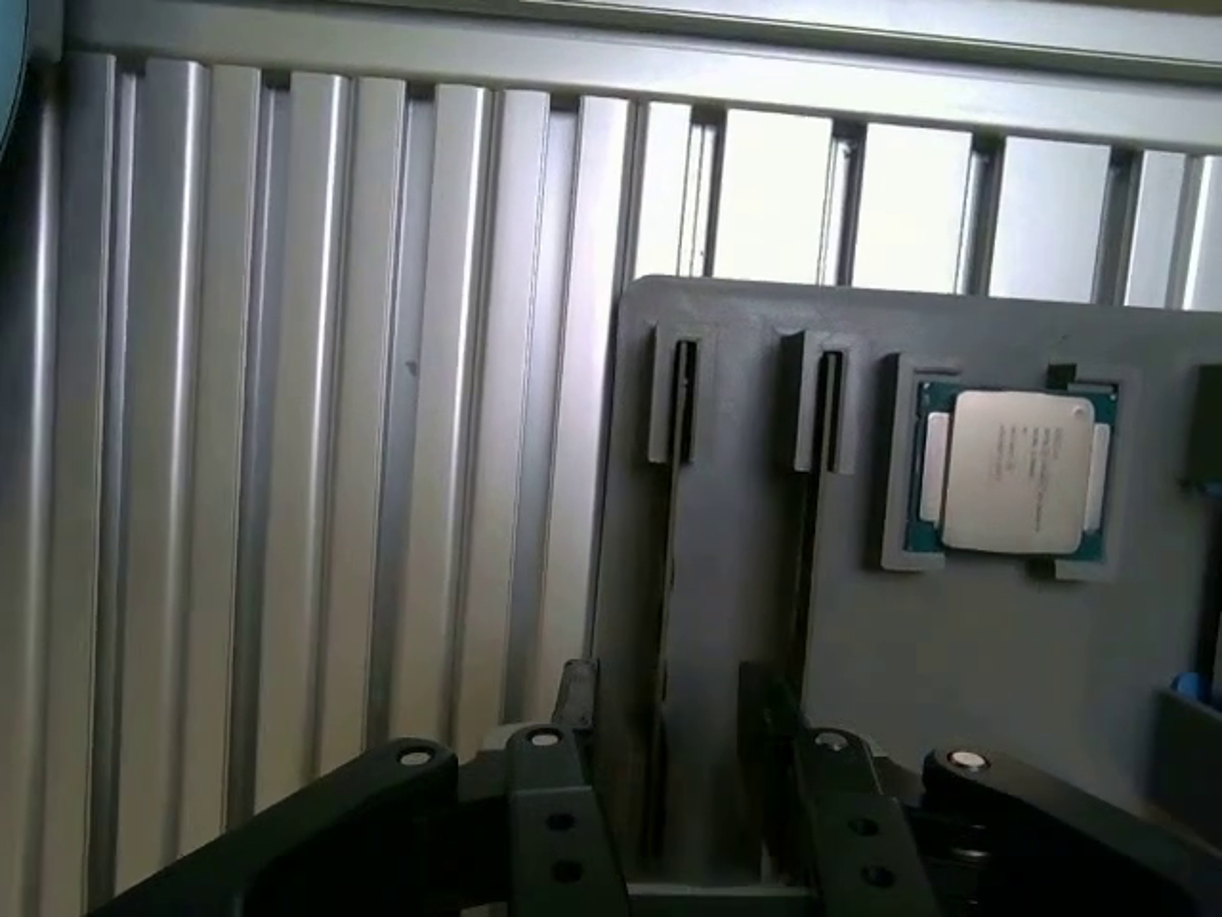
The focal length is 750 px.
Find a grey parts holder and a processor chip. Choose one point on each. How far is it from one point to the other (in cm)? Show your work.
Grey parts holder: at (757, 447), depth ≈ 20.7 cm
Processor chip: at (1016, 491), depth ≈ 19.5 cm
Offset across the image ≈ 6.7 cm
Depth offset = 20.7 - 19.5 = 1.2 cm
Straight-line distance = sqrt(offset across the image^2 + depth offset^2) = sqrt(6.7^2 + 1.2^2) = 6.8 cm
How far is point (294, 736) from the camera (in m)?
0.218
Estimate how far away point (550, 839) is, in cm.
8.0
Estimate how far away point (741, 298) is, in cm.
20.5
